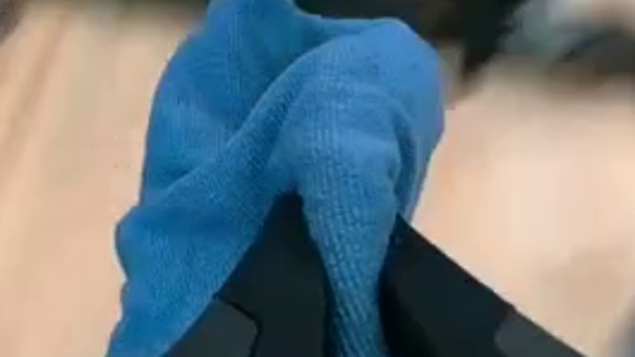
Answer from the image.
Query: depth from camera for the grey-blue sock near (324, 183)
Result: 9.5 cm.
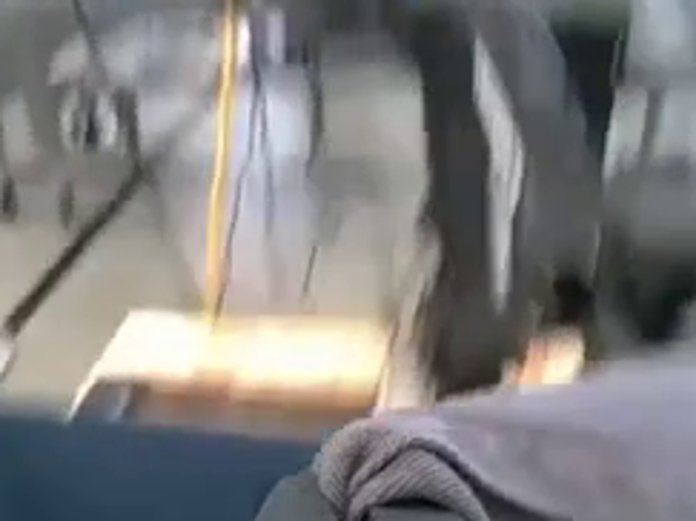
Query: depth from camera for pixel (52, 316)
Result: 246.8 cm.
